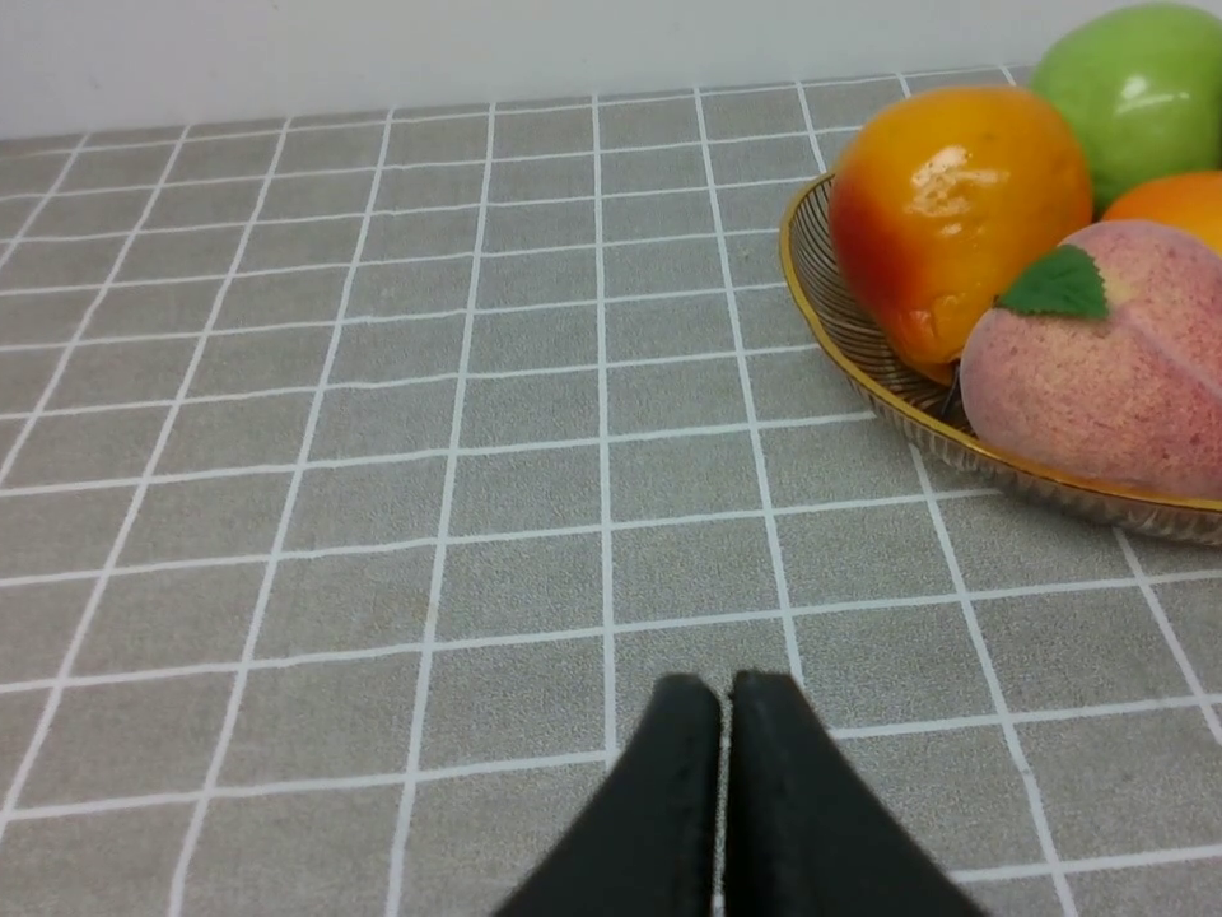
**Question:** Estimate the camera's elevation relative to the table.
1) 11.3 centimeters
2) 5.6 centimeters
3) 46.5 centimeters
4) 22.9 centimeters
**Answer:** 4

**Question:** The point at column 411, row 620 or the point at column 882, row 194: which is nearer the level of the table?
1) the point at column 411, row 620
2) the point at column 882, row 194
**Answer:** 1

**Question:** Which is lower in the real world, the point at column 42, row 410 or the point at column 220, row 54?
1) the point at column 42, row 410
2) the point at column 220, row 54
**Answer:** 1

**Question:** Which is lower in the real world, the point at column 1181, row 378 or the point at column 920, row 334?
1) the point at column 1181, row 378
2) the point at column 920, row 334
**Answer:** 2

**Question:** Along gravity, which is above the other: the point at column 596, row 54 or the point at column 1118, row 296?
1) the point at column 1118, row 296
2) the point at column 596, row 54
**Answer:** 1

